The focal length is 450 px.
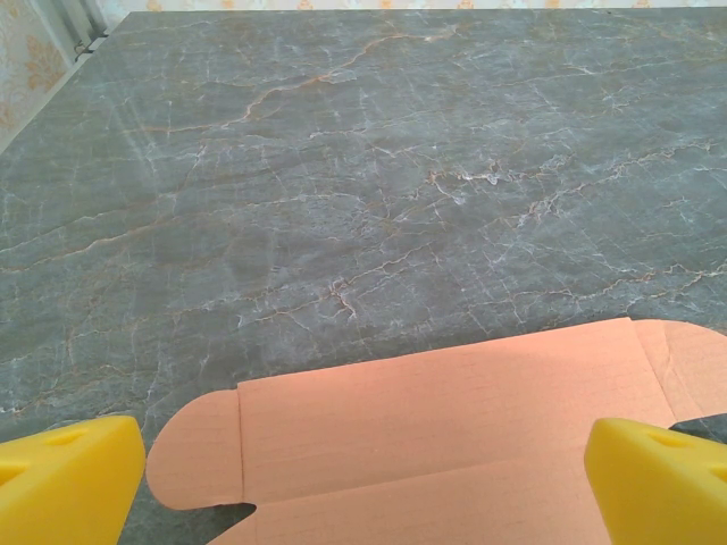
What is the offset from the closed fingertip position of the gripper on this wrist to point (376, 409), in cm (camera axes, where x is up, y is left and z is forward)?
(-1.5, -0.6, 6.9)

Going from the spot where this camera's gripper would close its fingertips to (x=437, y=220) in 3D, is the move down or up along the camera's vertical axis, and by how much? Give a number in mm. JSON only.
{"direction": "up", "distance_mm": 61}

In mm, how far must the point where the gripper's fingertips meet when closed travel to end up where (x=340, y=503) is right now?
66

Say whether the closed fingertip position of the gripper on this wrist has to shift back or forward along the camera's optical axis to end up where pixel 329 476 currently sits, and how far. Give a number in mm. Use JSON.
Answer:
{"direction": "forward", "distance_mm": 57}

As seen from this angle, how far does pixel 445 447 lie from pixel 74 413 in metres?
0.141

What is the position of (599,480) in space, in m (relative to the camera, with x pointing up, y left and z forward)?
(-0.042, -0.049, 0.090)

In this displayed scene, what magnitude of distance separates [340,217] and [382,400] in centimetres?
10.1

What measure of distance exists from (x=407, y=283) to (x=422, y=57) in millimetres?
207

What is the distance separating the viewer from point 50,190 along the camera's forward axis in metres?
0.254

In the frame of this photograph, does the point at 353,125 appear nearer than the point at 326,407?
No

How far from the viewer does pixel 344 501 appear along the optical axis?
0.146m

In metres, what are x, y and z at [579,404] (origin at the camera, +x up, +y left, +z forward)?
(-0.048, -0.080, 0.161)

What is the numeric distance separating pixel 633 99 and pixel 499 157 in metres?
0.110

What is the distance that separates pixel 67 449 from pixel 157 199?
0.636ft

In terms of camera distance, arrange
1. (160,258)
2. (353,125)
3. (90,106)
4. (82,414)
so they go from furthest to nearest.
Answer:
(90,106) > (353,125) > (160,258) > (82,414)

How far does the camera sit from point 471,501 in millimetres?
144

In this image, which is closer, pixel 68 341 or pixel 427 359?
pixel 427 359

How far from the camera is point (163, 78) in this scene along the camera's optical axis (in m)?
0.325

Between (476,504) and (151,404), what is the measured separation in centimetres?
12.4

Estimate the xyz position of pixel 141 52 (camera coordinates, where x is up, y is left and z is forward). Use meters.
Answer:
(0.176, 0.172, 0.352)

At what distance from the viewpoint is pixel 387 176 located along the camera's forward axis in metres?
0.247

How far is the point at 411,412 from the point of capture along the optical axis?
0.161m

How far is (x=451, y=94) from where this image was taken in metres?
0.295

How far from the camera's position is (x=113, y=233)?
230mm

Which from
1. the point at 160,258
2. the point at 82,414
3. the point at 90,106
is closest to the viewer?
the point at 82,414

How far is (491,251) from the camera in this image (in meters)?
0.211
